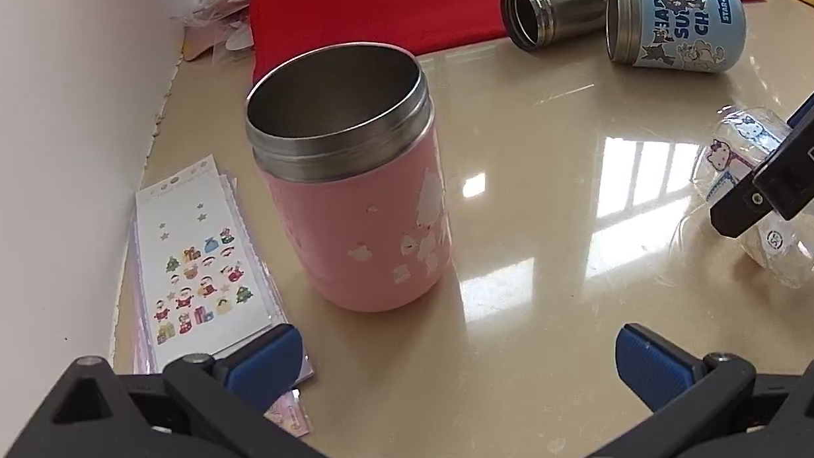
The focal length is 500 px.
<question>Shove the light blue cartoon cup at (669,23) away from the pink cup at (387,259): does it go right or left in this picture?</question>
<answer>right</answer>
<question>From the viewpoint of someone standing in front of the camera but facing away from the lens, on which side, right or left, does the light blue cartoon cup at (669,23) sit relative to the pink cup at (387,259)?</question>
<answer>right</answer>
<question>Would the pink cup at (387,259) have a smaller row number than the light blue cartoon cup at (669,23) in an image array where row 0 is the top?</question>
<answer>no</answer>
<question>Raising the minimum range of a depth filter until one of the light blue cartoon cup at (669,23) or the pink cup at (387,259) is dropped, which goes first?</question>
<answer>the pink cup</answer>
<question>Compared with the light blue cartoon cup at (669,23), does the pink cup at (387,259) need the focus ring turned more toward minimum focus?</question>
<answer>yes</answer>
